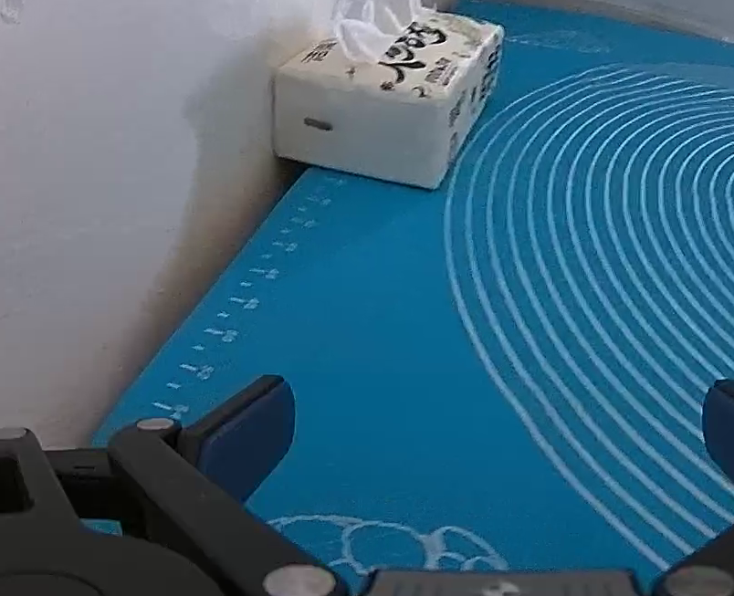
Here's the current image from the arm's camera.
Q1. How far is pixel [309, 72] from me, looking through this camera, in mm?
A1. Close to 311 millimeters.

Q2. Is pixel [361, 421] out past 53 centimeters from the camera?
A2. no

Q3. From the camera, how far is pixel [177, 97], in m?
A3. Approximately 0.249 meters.

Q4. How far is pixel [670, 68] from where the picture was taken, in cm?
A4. Depth: 47.8 centimeters.

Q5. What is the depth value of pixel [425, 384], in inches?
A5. About 9.1 inches from the camera.

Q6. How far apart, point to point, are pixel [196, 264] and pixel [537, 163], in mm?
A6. I'd say 183 millimeters.

